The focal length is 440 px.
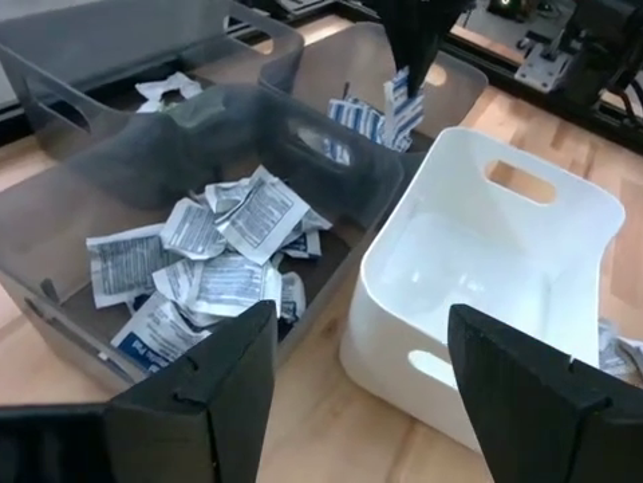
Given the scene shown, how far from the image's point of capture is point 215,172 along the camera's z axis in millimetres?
327

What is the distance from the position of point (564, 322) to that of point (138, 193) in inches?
11.27

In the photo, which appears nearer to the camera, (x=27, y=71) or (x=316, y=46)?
(x=27, y=71)

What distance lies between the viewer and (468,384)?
0.093 m

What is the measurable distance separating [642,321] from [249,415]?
40.0cm

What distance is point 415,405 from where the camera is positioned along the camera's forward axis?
0.795ft

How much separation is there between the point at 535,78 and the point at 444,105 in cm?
22.0

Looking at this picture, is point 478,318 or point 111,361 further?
point 111,361

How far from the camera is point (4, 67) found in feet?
0.934

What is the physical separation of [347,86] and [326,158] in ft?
0.636

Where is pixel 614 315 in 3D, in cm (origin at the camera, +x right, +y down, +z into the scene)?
(24.6, 6.2, 35.7)

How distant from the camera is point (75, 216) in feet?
0.793

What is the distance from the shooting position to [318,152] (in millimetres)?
313

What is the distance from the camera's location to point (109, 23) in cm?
34.9

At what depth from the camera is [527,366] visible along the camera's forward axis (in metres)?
0.072

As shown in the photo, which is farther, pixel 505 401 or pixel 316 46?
pixel 316 46

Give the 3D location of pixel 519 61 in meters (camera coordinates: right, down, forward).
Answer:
(0.270, -0.246, 0.587)

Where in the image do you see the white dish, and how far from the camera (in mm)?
(498, 289), 352 mm
